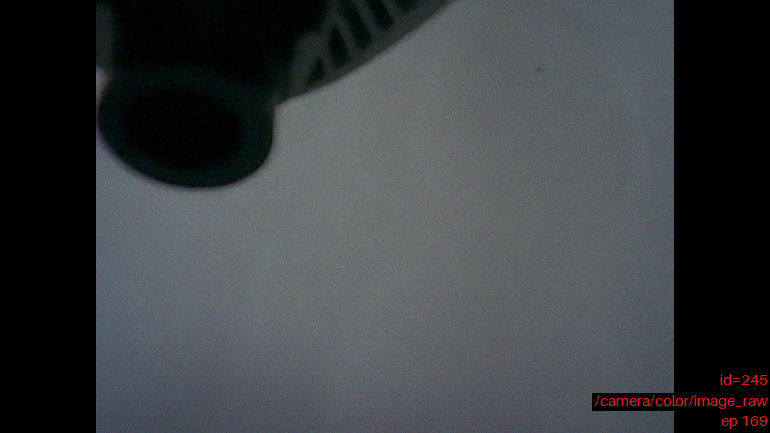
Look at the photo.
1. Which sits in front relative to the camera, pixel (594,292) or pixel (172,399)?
pixel (594,292)
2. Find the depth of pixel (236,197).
19.7 centimeters
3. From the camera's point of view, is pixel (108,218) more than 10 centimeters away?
yes
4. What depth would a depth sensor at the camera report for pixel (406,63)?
16.7 centimeters
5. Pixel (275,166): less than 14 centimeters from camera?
no
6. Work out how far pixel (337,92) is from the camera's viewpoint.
17.3 centimeters
